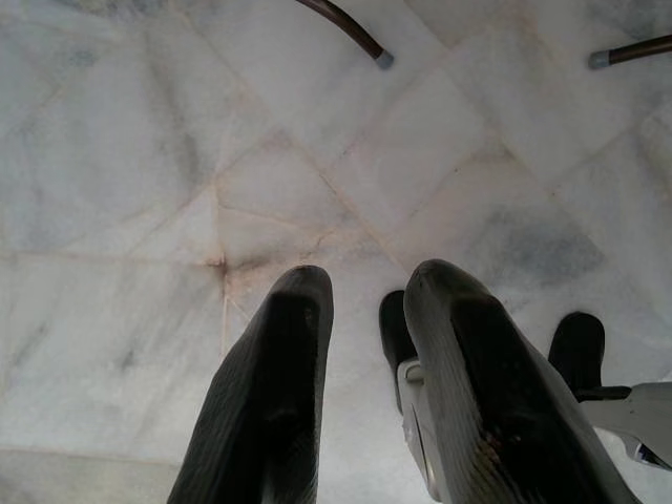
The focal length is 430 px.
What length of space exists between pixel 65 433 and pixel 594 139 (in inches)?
38.21

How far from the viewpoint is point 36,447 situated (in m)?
0.699

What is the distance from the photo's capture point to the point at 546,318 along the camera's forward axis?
0.657 m

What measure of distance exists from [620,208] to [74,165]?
0.895 metres

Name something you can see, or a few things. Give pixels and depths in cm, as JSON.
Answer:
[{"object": "floor", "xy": [159, 158], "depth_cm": 71.9}]

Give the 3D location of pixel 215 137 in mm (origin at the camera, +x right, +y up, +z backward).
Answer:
(-205, 190, -714)

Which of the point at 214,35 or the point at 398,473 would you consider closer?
the point at 398,473

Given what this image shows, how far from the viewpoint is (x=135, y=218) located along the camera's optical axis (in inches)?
28.07

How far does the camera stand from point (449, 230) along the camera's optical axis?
2.199ft

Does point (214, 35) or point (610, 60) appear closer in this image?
point (610, 60)

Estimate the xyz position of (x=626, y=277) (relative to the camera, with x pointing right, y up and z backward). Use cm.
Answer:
(43.8, -4.0, -65.2)

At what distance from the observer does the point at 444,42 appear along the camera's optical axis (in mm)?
696

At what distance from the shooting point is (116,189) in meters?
0.721

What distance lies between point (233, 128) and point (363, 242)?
0.288 meters

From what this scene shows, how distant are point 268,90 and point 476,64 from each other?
1.120 ft

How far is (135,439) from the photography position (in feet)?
2.251

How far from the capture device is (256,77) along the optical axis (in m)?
0.717
